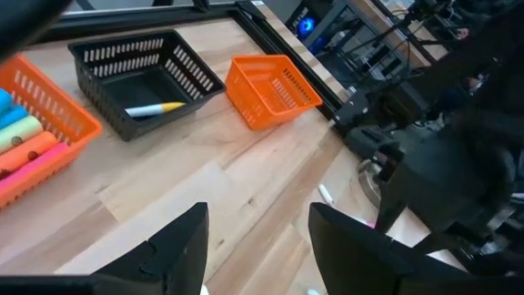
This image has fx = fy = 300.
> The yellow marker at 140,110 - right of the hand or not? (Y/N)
N
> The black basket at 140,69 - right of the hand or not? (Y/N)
N
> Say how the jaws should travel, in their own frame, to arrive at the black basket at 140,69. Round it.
left: 14 cm, then up: 4 cm, then forward: 32 cm
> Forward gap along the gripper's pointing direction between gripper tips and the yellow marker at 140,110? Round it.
around 25 cm
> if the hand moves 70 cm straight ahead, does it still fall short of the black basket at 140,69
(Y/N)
N
